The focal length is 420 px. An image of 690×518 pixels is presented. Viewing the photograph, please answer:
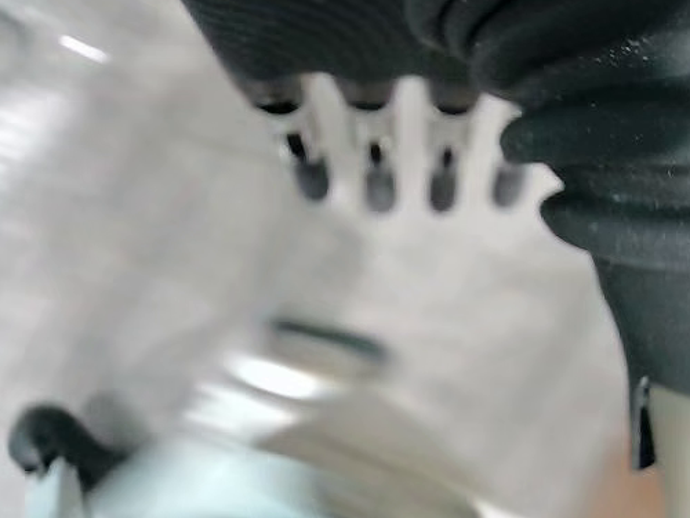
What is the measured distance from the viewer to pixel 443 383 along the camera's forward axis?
56.2 centimetres

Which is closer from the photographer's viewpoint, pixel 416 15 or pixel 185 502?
pixel 416 15

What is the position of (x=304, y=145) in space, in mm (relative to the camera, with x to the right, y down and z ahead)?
(-13, -39, 150)

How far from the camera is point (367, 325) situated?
54.7cm

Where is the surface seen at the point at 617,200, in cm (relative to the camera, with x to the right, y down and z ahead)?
(4.0, -0.9, 5.8)

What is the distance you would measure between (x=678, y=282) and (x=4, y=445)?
2.337 feet

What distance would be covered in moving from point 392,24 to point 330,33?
0.013 m

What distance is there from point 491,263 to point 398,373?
0.656 feet

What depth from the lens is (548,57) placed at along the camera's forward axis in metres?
0.057

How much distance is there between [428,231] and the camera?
54.5 centimetres

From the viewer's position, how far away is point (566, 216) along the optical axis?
0.064 m

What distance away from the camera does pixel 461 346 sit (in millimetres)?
562

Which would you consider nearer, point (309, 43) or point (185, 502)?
point (309, 43)

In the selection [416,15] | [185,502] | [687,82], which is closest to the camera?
[687,82]

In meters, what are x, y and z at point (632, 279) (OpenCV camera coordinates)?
(0.047, 0.003, 0.063)

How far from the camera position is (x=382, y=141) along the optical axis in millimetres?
146

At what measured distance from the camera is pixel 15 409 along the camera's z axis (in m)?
0.544

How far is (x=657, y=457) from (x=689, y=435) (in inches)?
0.49

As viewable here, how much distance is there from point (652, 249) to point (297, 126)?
10.9 centimetres

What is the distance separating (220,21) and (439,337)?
521 millimetres

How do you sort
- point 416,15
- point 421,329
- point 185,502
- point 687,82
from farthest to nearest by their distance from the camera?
point 421,329 > point 185,502 > point 416,15 > point 687,82

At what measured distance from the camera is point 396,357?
55.4 cm
